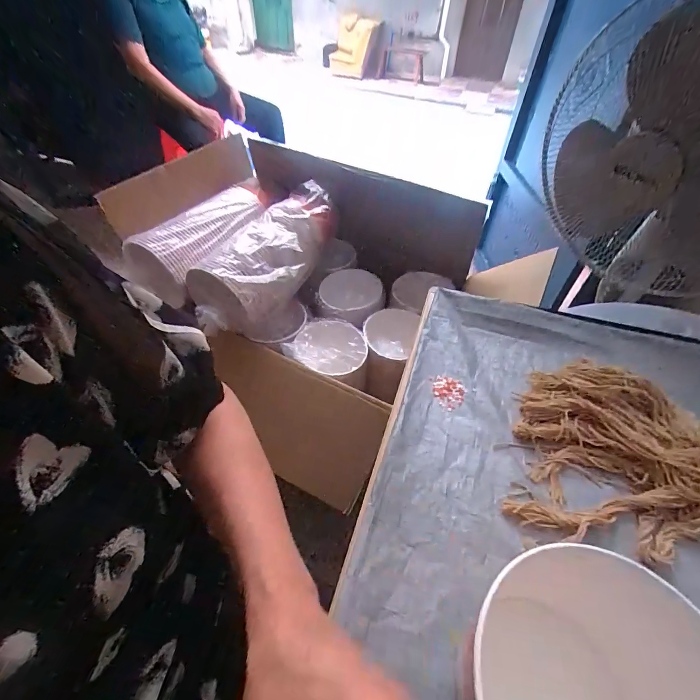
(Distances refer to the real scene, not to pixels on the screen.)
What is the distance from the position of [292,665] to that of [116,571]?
0.137 meters

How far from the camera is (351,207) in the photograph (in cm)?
102.7

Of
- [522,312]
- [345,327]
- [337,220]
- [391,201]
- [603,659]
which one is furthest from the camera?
[337,220]

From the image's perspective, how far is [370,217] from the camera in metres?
1.030

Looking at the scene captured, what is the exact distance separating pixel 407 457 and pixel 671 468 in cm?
28.8

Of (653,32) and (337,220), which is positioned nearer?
(653,32)

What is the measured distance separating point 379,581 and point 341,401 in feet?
1.314

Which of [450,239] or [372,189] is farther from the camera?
[450,239]

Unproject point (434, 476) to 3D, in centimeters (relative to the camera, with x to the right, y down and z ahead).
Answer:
(10.0, 14.9, 42.6)

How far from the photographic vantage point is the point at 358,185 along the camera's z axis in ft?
3.064

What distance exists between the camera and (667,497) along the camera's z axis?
15.40 inches

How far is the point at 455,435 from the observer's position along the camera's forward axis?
46.1cm

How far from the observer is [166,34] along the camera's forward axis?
126.6 centimetres

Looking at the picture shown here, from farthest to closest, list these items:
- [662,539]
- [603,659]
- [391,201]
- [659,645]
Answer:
1. [391,201]
2. [662,539]
3. [603,659]
4. [659,645]

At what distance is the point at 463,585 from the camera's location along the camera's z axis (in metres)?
0.352

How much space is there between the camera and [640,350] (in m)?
0.537

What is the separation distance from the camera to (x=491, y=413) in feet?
1.583

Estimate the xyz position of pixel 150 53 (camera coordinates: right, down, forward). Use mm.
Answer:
(-708, -1053, 1283)

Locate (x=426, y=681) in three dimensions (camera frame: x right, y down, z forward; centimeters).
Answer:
(6.5, 28.4, 30.9)

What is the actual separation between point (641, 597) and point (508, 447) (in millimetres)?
197

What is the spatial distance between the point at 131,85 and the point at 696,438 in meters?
1.672

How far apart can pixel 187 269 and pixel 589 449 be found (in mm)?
734
